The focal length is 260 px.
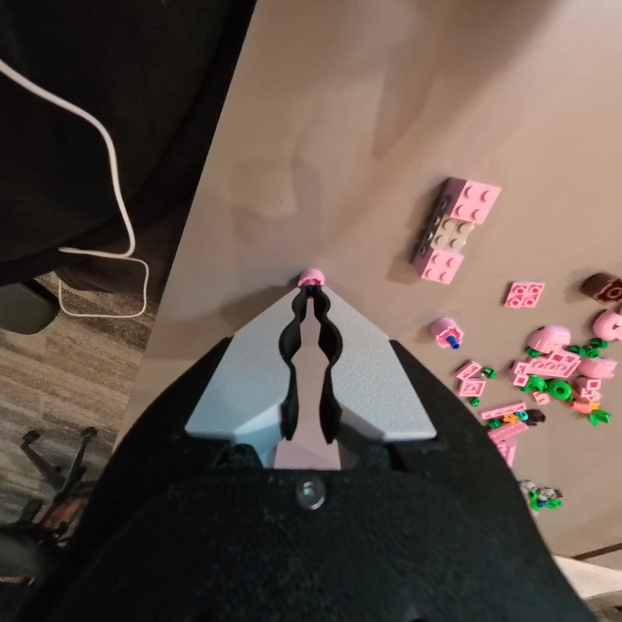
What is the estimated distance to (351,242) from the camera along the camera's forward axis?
0.498ft

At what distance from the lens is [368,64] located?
112 millimetres

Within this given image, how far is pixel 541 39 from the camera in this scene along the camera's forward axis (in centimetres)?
10.4

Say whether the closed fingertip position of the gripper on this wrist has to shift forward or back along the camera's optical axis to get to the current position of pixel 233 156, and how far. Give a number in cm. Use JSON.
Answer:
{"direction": "back", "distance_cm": 2.0}

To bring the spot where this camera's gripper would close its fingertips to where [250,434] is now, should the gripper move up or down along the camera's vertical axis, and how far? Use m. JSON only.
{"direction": "down", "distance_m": 0.045}

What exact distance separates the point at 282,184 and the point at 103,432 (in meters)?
1.939

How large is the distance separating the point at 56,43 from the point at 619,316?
296mm

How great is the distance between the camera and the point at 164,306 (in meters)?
0.182

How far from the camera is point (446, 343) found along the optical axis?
17.0 cm

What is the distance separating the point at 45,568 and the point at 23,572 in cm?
11.0

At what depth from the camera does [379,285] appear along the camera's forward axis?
0.541 ft

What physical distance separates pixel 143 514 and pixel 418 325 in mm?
169

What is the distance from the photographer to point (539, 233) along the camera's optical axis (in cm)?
14.2

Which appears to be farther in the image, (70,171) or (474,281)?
(474,281)

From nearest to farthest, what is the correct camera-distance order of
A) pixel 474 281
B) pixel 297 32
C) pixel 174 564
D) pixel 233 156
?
1. pixel 174 564
2. pixel 297 32
3. pixel 233 156
4. pixel 474 281

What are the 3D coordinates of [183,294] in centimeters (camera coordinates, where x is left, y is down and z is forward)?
(8.6, -1.1, 17.6)

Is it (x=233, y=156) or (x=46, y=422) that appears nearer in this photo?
(x=233, y=156)

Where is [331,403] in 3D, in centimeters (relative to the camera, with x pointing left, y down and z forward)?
(-0.6, 2.5, 7.1)

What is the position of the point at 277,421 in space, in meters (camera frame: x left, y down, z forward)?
(0.009, 0.029, 0.069)

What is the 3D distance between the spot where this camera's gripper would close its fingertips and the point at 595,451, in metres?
0.301

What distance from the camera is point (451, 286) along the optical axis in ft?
0.530

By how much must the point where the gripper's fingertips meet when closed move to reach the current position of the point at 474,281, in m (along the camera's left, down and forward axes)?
(-0.100, -0.004, 0.006)

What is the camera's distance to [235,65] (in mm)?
118

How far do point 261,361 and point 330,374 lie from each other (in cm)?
2.2

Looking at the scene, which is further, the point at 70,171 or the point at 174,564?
the point at 70,171

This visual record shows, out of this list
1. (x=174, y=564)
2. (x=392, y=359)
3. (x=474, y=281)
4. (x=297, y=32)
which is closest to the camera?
(x=174, y=564)
